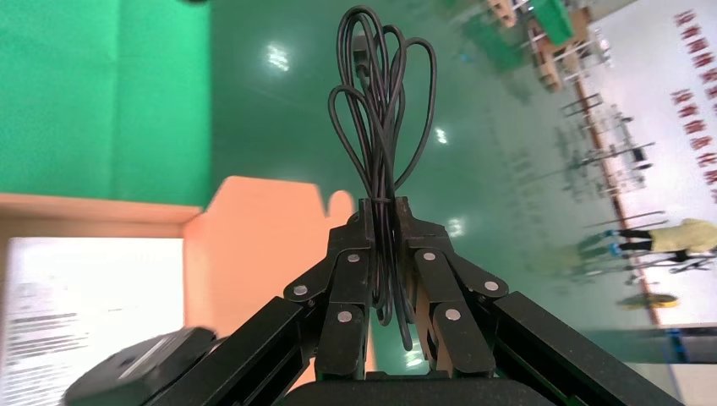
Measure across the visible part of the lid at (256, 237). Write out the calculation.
True span ~ 22.1 cm
Opposite edges: (184, 321), (305, 182)
Span in pixels = sqrt((305 - 184)**2 + (321 - 182)**2) = 184 px
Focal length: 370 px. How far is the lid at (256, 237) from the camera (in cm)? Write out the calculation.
Depth = focal length * true span / span in pixels = 370 * 22.1 / 184 = 44.4 cm
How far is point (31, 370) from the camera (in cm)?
31.0
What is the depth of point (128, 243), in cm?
38.7
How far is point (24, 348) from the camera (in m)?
0.310
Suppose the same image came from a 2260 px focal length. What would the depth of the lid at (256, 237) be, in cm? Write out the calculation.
Depth = focal length * true span / span in pixels = 2260 * 22.1 / 184 = 271.4 cm
